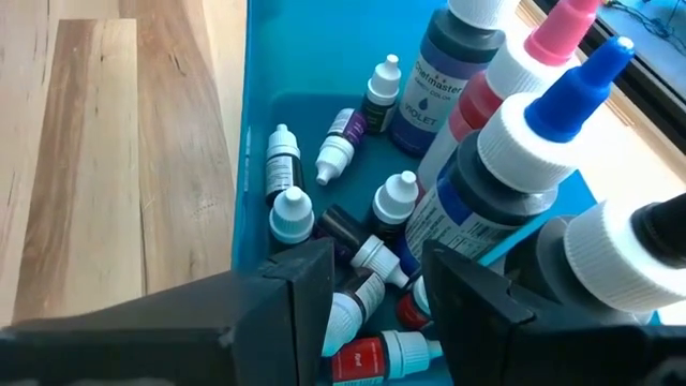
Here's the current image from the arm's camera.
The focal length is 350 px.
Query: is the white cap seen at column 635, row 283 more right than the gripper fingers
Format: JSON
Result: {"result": true}
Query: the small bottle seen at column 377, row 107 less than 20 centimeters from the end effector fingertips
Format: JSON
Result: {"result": true}
